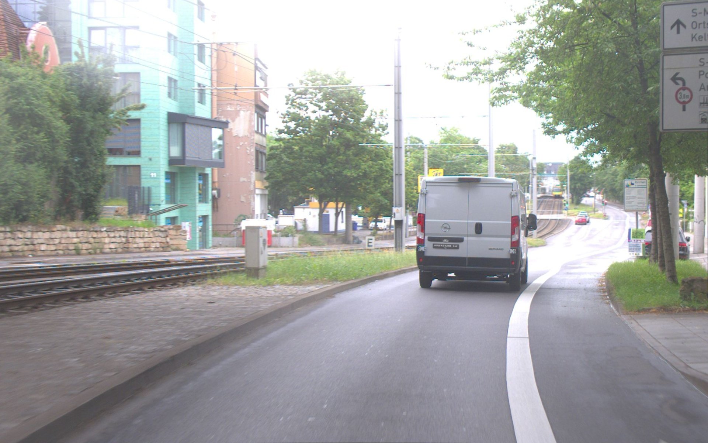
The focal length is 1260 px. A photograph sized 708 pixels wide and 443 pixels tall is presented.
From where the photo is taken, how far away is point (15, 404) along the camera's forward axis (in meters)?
8.71

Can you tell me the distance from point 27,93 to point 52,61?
244 inches

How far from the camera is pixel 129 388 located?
31.6 feet

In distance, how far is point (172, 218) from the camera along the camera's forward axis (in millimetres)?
79270

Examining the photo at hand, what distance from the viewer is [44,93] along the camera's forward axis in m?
53.8

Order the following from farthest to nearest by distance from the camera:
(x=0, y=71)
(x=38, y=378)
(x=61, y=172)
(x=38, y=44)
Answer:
(x=38, y=44), (x=61, y=172), (x=0, y=71), (x=38, y=378)

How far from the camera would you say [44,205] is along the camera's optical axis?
54.1 m

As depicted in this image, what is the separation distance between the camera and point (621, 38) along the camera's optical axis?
76.7 feet

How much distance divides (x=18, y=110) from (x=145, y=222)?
12.3m

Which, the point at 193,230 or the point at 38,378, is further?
the point at 193,230

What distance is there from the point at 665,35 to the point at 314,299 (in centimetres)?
942

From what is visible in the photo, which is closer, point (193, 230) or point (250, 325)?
point (250, 325)

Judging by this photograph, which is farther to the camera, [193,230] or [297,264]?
[193,230]

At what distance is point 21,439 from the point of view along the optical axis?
23.8ft

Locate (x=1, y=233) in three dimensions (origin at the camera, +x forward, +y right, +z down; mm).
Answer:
(49316, -13680, 659)

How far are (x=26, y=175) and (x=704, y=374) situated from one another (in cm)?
4403

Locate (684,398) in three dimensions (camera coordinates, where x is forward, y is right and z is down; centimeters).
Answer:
(1019, 268, 145)

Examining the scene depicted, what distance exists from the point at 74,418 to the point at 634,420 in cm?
399

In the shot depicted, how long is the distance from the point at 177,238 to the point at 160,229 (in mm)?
2297

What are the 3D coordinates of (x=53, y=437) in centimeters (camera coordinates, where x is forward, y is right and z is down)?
(768, -181, 133)

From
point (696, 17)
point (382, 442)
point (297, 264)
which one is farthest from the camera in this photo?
point (297, 264)

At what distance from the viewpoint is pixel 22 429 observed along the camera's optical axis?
7.67 metres

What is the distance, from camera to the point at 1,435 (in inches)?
295
